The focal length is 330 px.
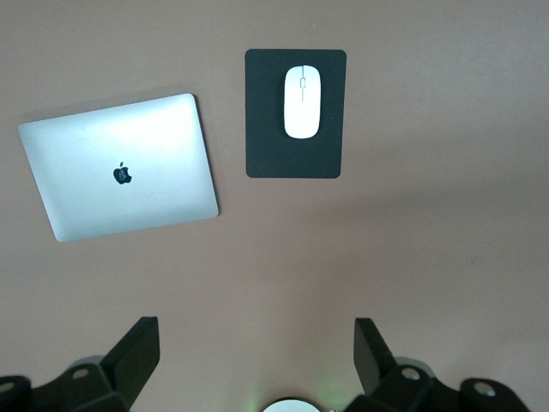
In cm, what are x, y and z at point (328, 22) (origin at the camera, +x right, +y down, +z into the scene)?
(8.1, -29.7, 52.4)

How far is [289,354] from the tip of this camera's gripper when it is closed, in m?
0.56

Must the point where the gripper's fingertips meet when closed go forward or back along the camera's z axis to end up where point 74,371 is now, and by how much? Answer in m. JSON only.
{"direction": "back", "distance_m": 0.058}

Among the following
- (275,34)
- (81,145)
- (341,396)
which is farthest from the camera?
(341,396)

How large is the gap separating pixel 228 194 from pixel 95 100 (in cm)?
27.0

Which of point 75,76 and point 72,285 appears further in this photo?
point 72,285

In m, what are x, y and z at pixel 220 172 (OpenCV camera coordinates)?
(-0.098, -0.064, 0.581)

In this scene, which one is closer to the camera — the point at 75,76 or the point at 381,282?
the point at 75,76

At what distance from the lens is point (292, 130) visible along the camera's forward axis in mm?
546

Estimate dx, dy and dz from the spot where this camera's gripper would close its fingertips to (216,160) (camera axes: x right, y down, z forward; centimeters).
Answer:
(-9.5, -14.7, 41.2)

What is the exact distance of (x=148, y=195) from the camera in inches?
22.94

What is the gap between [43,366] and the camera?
67.5 cm

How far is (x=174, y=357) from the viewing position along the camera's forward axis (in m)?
0.67

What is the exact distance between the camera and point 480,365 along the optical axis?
67.7 centimetres

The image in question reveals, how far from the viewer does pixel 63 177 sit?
576 millimetres

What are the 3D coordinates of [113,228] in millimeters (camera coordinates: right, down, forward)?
(-296, 34, 599)

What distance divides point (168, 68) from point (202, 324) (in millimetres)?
470

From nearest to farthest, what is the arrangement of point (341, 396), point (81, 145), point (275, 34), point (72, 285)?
point (275, 34), point (81, 145), point (72, 285), point (341, 396)

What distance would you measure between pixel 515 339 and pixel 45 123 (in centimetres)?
96.7

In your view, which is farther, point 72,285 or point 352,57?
point 72,285

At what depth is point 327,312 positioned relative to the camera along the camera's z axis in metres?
0.65

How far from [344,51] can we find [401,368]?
53.0 centimetres

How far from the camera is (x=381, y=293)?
0.64 m

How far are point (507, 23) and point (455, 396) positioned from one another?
2.079 ft

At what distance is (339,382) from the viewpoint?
0.69 m

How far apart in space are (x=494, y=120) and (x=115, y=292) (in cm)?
75.2

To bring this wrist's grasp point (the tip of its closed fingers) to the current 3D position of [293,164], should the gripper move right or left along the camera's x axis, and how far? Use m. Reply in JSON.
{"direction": "right", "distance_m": 0.039}
